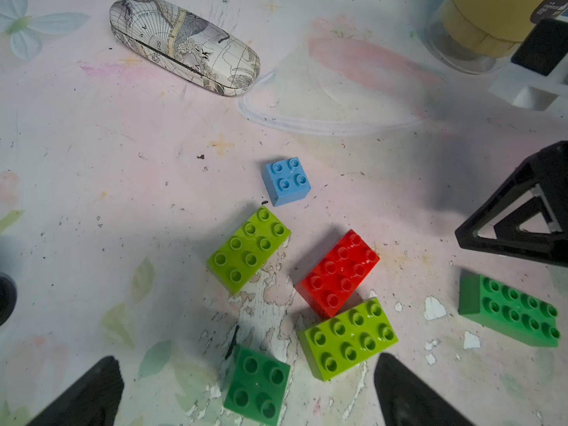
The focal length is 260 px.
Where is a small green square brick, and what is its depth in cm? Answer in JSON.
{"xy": [256, 384], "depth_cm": 15.0}
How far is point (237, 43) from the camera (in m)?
0.265
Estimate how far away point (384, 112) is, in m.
0.297
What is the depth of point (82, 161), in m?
0.232
